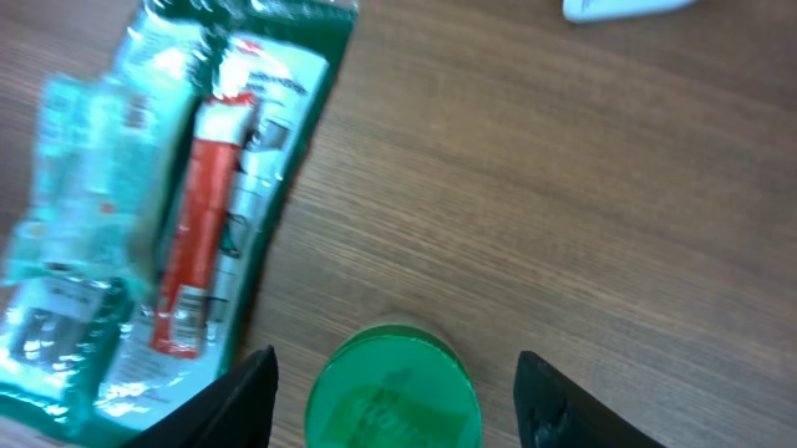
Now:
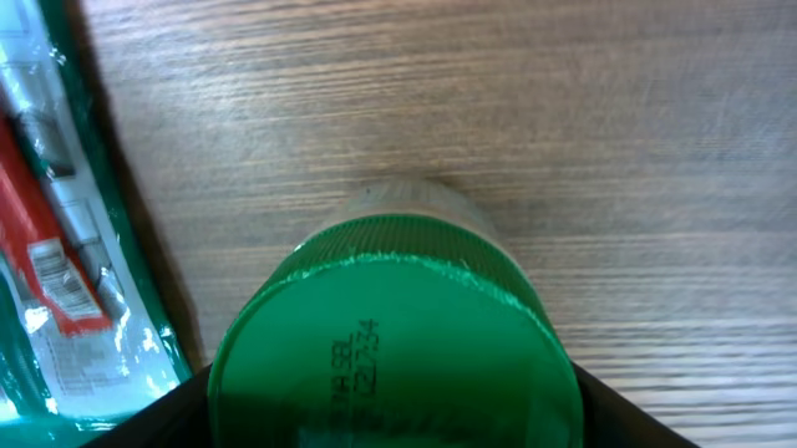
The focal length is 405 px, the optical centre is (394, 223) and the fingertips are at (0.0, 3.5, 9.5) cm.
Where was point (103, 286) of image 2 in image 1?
[206, 330]
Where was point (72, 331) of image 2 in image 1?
[162, 350]
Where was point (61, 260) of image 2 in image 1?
[197, 303]
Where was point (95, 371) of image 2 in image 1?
[150, 384]
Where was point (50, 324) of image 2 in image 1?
[145, 338]
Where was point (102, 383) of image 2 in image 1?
[147, 397]
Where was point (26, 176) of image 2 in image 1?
[215, 247]
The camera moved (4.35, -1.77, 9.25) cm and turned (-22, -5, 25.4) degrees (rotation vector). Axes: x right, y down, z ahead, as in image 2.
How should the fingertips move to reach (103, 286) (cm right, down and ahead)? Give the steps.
In image 1: (206, 330)
Lens distortion: small
Without the rotation = (206, 330) rotated by (22, 5, -25.4) degrees = (281, 233)
Shift in x = 281 - 103 = 178 px
Pixels from centre = 281 - 394 = -113 px
Depth = (focal length × move right - pixels from centre × move ahead) / shift = (405 × 4.35 - (-113) × 9.25) / 178 = (1761.75 - (-1045.25)) / 178 = 2807 / 178 = 15.8 cm
Right of the camera ≈ -11.5 cm
Down from the camera ≈ 2.5 cm
From the fingertips = (right, down, depth) - fingertips = (-11.5, 2.5, 15.8) - (0.0, 3.5, 9.5) = (-11.5, -1.0, 6.3) cm
Between the fingers? no
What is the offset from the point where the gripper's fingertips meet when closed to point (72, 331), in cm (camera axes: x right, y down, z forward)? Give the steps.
In image 1: (162, 350)
Lens distortion: small
Without the rotation = (162, 350) rotated by (22, 5, -25.4) degrees = (257, 263)
Shift in x = 257 - 72 = 185 px
Pixels from centre = 257 - 394 = -137 px
Depth = (focal length × move right - pixels from centre × move ahead) / shift = (405 × 4.35 - (-137) × 9.25) / 185 = (1761.75 - (-1267.25)) / 185 = 3029 / 185 = 16.4 cm
Right of the camera ≈ -13.2 cm
Down from the camera ≈ 4.5 cm
From the fingertips = (right, down, depth) - fingertips = (-13.2, 4.5, 16.4) - (0.0, 3.5, 9.5) = (-13.2, 1.0, 6.9) cm
Between the fingers? no
